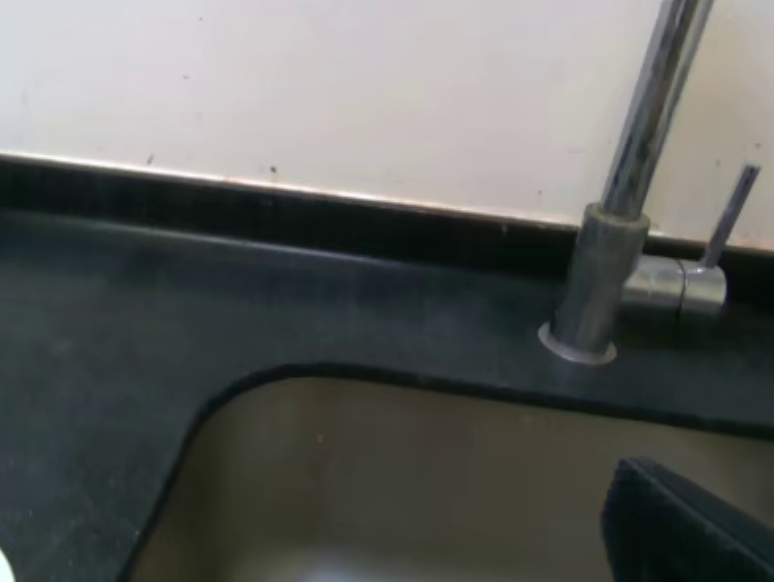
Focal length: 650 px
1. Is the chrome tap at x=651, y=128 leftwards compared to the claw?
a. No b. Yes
a
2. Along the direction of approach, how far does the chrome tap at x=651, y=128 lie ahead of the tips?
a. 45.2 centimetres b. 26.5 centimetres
b
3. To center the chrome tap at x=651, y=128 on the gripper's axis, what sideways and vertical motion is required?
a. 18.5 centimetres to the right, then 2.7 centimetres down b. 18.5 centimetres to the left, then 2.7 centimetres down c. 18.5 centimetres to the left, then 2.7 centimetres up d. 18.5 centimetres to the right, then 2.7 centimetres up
a
